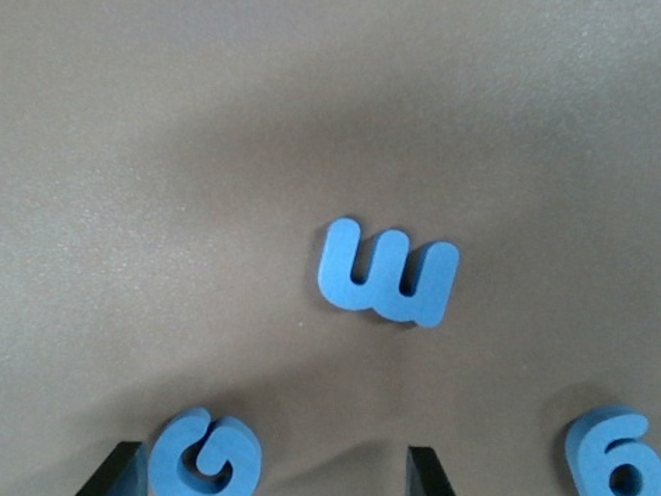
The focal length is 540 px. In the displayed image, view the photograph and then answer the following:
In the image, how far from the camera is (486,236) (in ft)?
0.518

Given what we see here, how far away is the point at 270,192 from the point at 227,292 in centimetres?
3.1

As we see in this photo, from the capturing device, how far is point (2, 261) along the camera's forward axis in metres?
0.149

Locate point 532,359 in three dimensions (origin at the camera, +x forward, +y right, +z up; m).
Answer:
(0.162, 0.060, -0.033)

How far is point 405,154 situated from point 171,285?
7.6cm

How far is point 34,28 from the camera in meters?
0.145

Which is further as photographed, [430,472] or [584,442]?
[584,442]

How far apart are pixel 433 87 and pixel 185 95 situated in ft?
0.224

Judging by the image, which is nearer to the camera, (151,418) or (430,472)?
(430,472)

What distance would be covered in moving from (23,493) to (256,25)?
6.02 inches

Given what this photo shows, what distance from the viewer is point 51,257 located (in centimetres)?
15.0

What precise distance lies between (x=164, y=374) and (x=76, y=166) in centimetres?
6.4

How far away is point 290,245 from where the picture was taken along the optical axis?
0.507ft

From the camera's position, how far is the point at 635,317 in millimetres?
163

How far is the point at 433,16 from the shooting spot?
151 mm

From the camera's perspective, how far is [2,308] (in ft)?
0.494

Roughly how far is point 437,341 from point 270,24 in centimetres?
10.0

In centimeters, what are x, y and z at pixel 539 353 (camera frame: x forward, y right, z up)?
(16.2, 6.2, -3.2)

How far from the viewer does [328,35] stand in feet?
0.492

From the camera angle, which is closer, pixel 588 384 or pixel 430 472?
pixel 430 472

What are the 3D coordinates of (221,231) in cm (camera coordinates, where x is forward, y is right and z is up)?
(15.3, -3.1, 0.4)
